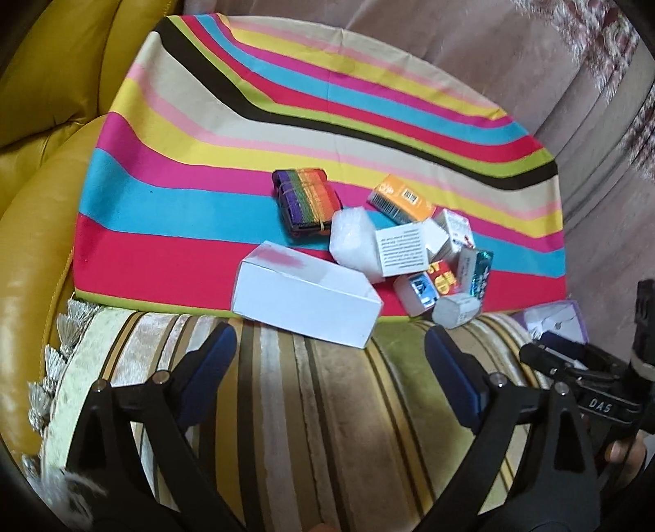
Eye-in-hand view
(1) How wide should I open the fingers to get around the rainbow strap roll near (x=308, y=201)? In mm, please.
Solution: My estimate is 59 millimetres.
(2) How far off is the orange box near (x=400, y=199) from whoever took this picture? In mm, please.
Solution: Roughly 280 millimetres.
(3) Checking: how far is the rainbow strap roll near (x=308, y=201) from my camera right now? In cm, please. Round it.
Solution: The depth is 23 centimetres.
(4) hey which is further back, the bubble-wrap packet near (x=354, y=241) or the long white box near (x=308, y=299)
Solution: The bubble-wrap packet is further.
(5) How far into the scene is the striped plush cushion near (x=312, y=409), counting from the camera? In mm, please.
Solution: Around 108 millimetres.
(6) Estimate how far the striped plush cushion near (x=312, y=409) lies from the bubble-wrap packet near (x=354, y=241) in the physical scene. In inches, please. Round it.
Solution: Just about 5 inches.
